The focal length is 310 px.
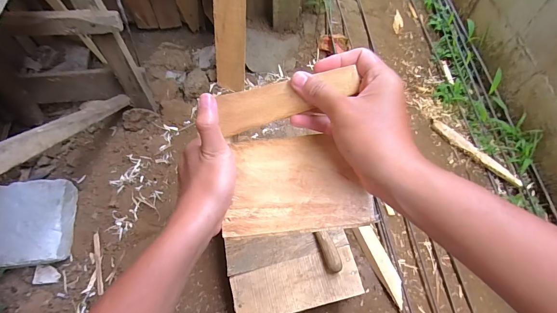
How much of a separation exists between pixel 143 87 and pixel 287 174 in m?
0.73

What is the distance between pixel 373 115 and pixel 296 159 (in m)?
0.10

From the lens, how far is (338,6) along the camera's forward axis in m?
1.26

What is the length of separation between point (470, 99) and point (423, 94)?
0.15 m

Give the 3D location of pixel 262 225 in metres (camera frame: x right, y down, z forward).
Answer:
(-0.016, 0.070, 0.317)

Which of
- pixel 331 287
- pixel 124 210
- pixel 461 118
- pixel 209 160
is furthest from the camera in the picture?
pixel 461 118

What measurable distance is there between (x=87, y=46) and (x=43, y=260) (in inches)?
27.33

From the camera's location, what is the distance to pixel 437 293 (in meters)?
0.70

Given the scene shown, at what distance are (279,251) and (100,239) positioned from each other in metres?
0.47

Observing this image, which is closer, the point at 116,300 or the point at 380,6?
the point at 116,300

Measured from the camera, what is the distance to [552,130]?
830mm

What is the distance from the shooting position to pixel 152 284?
0.25 m

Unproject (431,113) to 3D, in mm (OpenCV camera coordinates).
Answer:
(525, -147, 1065)

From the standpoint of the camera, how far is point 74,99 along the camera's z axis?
3.031 feet

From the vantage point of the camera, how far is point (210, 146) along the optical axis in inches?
11.71

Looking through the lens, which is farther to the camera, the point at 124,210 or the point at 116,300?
the point at 124,210

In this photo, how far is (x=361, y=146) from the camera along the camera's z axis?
0.24 meters

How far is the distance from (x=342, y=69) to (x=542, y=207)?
2.871ft

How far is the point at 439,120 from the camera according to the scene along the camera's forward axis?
1030 millimetres

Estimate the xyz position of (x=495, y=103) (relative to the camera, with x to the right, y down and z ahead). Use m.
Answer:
(0.720, -0.177, 1.027)

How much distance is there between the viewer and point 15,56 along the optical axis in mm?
976

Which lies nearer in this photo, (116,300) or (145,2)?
(116,300)

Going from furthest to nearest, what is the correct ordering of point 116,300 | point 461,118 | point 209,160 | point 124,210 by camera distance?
point 461,118, point 124,210, point 209,160, point 116,300
